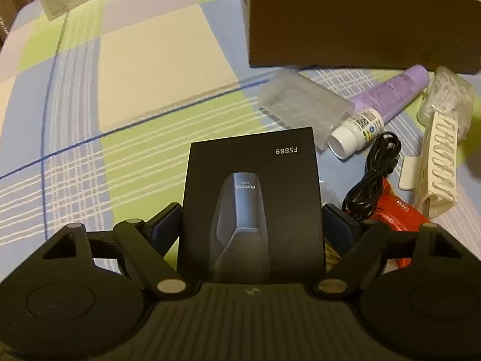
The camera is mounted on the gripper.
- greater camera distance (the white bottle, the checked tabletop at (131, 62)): The checked tabletop
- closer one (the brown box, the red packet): The red packet
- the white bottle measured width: 1.1 inches
